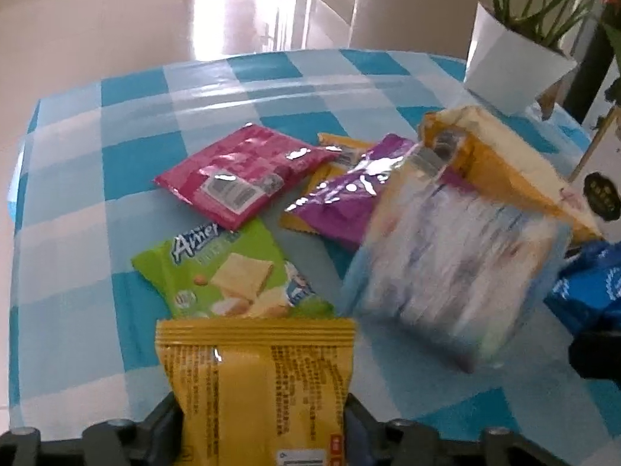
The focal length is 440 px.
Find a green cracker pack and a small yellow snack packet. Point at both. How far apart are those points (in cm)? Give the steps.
Green cracker pack: pixel (227, 279), depth ≈ 20.0 cm
Small yellow snack packet: pixel (256, 410), depth ≈ 12.8 cm
Difference in the image plane ≈ 4.4 cm
Depth difference = 20.0 - 12.8 = 7.2 cm
Straight-line distance = √(difference in the image plane² + depth difference²) = √(4.4² + 7.2²) = 8.4 cm
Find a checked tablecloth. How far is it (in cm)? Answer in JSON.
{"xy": [126, 137], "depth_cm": 28.1}
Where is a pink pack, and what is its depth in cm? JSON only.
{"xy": [244, 176], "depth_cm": 22.8}
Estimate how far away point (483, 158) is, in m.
0.208
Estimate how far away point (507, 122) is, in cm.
33.7
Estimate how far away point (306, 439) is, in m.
0.125
